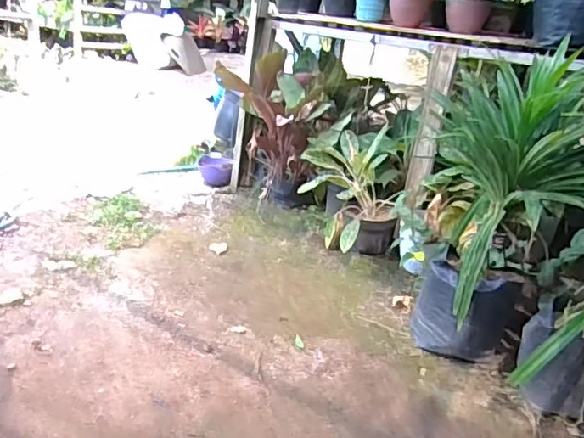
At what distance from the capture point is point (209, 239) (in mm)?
2097

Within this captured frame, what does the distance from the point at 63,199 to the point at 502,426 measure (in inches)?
71.21

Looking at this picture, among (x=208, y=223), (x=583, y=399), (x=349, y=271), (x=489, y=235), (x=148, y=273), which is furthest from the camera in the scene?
(x=208, y=223)

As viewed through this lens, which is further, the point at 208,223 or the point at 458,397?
the point at 208,223

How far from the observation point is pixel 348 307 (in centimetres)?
175.5

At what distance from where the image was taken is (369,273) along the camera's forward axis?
198.7cm

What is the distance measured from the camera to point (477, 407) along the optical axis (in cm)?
137.6

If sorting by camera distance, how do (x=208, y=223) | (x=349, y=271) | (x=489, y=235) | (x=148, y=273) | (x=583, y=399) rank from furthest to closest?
(x=208, y=223)
(x=349, y=271)
(x=148, y=273)
(x=489, y=235)
(x=583, y=399)

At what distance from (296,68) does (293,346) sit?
162.9 cm

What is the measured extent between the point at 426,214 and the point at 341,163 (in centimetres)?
38.2

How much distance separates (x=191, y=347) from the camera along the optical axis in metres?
1.496

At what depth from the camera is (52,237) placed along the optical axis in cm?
194.5

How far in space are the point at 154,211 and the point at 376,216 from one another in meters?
0.889

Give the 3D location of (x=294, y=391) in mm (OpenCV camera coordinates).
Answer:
(5, 432, 1384)

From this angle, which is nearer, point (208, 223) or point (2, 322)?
point (2, 322)

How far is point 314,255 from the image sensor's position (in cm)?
208.9

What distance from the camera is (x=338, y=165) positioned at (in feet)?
7.029

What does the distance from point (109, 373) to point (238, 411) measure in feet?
1.102

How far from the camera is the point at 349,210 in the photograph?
2098 mm

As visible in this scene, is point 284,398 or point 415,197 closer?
point 284,398

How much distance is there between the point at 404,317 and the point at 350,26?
1095 millimetres

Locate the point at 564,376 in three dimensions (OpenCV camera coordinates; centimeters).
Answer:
(64.4, 37.2, 134.2)

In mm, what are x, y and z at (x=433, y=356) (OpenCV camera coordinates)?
(389, 381, 1548)
